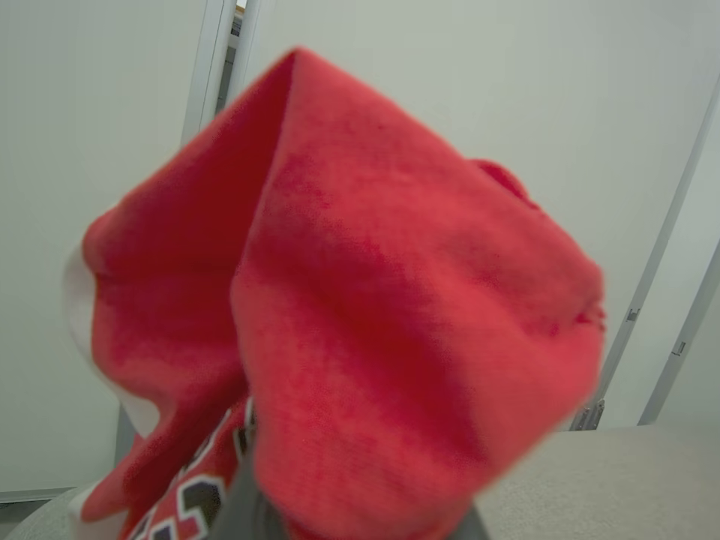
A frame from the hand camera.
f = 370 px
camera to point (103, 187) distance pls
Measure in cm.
About 42.0cm.
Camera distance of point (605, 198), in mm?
About 802mm.
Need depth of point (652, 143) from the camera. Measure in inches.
About 32.1in.
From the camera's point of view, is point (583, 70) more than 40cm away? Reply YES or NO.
YES.
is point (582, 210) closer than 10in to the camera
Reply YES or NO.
NO.
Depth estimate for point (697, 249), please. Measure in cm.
About 85.7cm.
